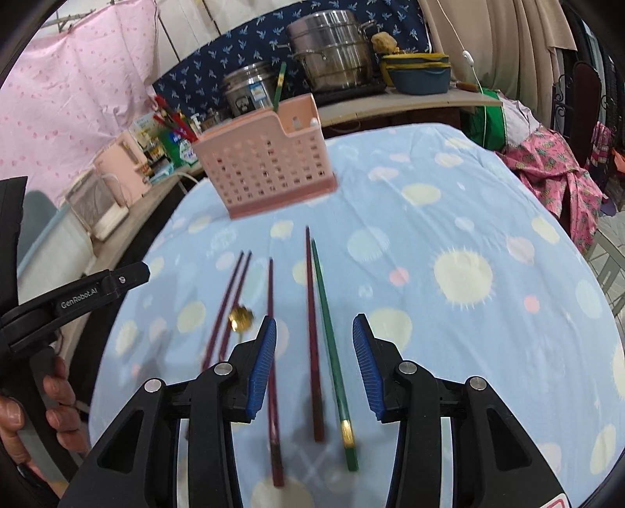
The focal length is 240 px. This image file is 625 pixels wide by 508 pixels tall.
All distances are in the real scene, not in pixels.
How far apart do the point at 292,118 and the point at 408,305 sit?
0.307m

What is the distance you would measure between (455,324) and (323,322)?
11.6cm

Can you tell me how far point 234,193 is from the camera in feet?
1.154

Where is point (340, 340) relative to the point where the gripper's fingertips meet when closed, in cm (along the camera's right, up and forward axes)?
(2.1, -2.9, 6.7)

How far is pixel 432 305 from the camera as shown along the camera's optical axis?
0.618ft

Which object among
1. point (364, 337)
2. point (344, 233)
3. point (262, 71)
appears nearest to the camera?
point (364, 337)

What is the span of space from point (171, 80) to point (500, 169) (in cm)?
149.1

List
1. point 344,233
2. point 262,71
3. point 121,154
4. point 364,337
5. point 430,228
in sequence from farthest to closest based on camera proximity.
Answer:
point 262,71 > point 121,154 > point 344,233 > point 430,228 > point 364,337

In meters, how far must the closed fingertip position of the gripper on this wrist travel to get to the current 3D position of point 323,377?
0.074

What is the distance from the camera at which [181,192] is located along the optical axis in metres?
0.728

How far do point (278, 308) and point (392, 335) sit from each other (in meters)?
0.114

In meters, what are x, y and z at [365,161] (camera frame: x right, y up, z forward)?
(0.089, 0.176, 0.390)

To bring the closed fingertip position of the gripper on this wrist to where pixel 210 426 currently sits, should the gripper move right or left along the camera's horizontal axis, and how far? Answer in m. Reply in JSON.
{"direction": "left", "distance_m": 0.029}

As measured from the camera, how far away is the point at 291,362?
0.638ft

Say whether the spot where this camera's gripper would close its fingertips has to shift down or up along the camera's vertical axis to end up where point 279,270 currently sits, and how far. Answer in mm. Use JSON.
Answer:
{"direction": "up", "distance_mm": 28}

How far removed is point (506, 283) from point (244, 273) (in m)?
0.287

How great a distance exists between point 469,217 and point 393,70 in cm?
66.0

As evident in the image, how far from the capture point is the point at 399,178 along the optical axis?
32.8cm

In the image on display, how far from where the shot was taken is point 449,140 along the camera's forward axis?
0.380 metres

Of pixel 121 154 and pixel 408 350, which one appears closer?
pixel 408 350

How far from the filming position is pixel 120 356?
254 millimetres

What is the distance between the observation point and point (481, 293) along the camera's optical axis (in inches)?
6.98

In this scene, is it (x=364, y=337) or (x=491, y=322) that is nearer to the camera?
(x=364, y=337)

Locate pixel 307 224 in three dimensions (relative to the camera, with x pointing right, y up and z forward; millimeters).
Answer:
(-9, 50, 312)

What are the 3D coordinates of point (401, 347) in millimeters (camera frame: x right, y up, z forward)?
(69, -67, 174)

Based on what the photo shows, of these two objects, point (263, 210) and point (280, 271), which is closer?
point (280, 271)

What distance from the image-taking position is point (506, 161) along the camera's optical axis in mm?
589
